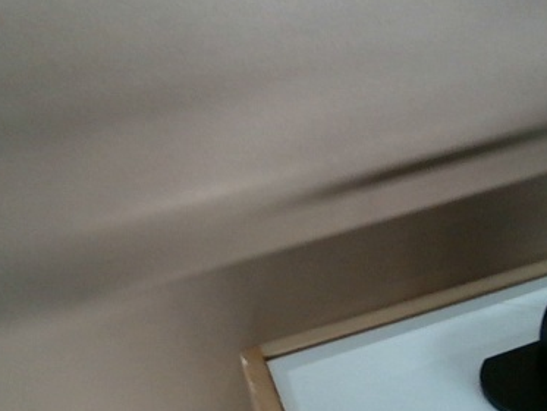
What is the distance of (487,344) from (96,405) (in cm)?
22.0

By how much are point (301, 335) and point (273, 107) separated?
13.9cm

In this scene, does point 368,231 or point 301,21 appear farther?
point 368,231

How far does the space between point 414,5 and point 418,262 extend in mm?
146

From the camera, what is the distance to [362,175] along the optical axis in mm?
308

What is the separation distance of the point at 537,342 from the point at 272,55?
180 millimetres

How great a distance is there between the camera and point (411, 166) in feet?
1.03

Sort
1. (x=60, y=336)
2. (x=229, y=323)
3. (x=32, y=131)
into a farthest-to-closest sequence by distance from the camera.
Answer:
(x=229, y=323)
(x=60, y=336)
(x=32, y=131)

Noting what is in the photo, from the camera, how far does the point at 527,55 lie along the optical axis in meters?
0.30

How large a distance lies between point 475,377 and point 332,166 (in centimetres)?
12.5

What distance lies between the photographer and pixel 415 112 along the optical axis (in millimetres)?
301

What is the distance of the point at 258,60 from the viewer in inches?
10.58

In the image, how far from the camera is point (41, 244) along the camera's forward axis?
277 millimetres

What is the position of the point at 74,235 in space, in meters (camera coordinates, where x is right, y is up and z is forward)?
(-0.099, -0.015, 0.279)

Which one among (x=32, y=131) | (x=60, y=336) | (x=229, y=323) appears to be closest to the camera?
(x=32, y=131)

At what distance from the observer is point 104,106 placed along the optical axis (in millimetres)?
259

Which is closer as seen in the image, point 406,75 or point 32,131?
point 32,131

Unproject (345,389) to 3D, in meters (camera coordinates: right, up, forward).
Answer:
(0.035, -0.089, 0.271)

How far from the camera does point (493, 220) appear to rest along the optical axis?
34.4 centimetres

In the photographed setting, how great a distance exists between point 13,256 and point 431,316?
0.23 m

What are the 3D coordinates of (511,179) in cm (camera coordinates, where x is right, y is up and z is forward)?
(13.9, 1.5, 33.4)

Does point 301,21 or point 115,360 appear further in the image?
point 115,360

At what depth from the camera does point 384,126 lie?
0.30 meters
